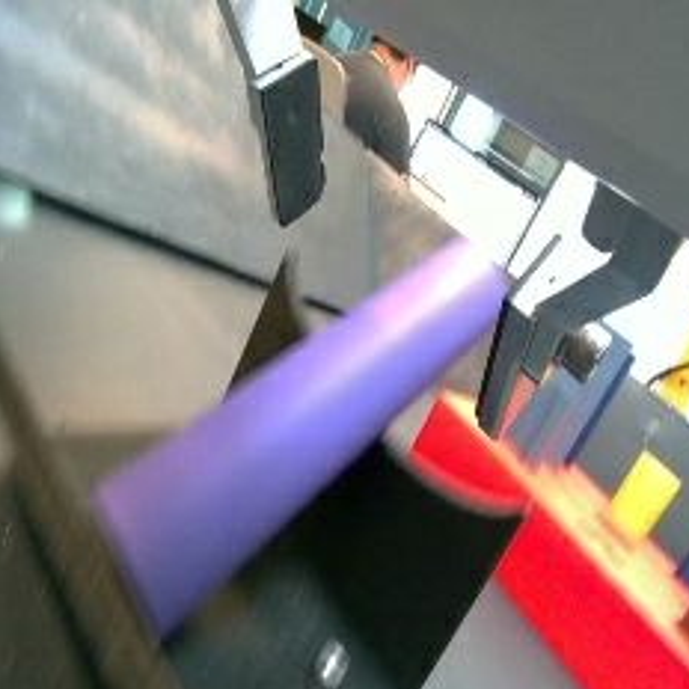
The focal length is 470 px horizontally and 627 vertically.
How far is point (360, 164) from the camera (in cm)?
66.4
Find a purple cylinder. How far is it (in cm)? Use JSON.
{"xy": [185, 515], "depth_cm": 10.5}
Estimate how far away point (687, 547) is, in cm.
47.2
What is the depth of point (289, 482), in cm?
12.3
